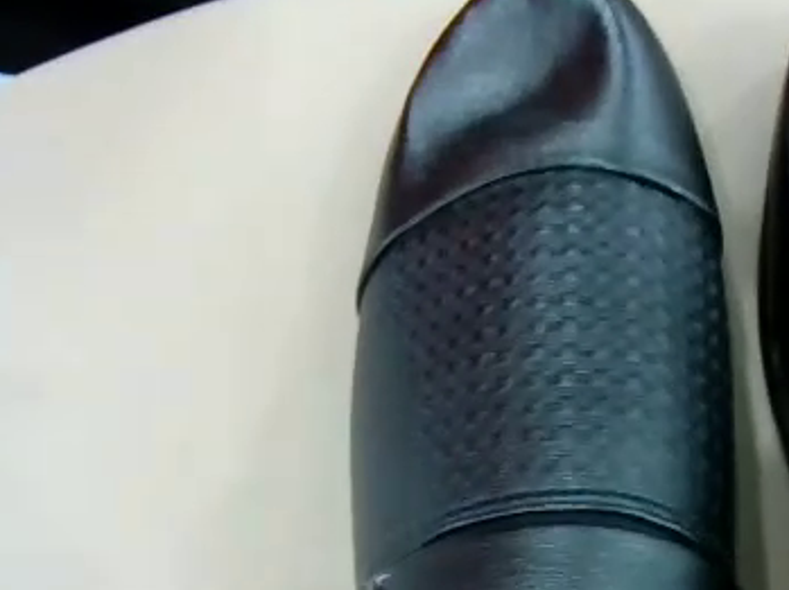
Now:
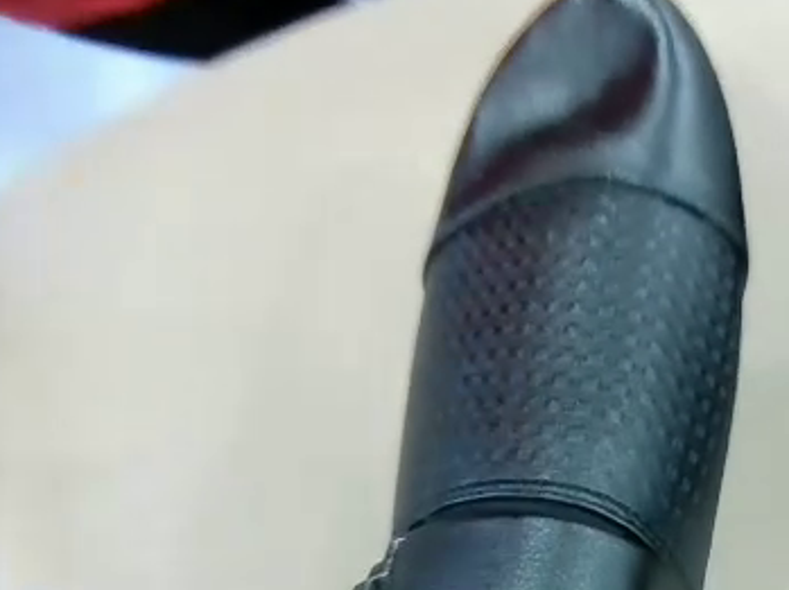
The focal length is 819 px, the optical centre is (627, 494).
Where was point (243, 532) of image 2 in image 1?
out of view
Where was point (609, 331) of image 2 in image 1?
moved
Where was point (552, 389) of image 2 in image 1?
moved
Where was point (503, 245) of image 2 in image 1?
moved
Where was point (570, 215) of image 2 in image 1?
moved
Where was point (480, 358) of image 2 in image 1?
moved
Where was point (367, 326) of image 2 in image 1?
out of view
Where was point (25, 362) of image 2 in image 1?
out of view
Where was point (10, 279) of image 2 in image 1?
out of view
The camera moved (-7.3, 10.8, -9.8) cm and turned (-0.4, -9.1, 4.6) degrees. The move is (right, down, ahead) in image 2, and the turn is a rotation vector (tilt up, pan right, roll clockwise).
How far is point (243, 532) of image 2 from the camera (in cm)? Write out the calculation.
In image 1: out of view, so can't triangulate
Depth by eye ≈ 36.3 cm
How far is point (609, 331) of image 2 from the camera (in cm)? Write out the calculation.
In image 1: it moved, so can't triangulate
Depth by eye ≈ 15.4 cm
